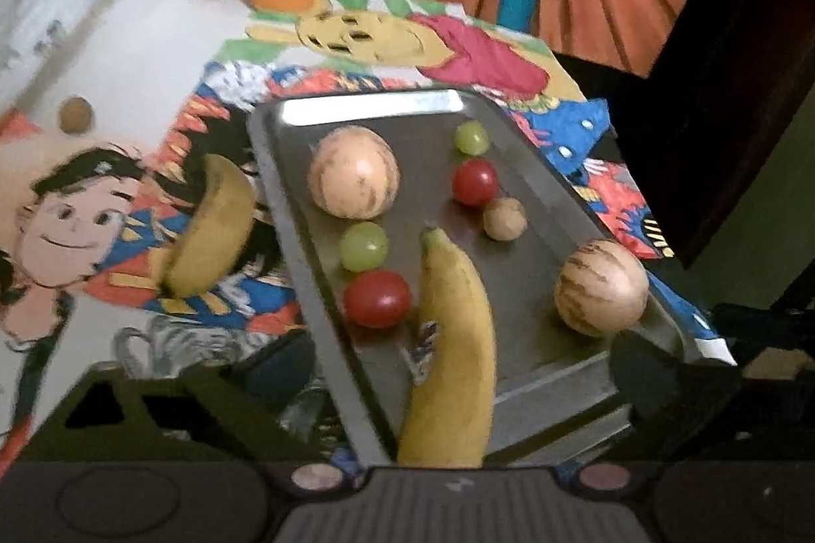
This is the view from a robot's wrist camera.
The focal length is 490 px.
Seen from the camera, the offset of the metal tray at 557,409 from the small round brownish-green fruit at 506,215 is 0.020 m right, 0.096 m down and 0.070 m back.
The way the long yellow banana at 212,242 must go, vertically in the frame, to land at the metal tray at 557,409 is down.
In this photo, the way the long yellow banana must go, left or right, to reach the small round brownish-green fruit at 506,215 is right.
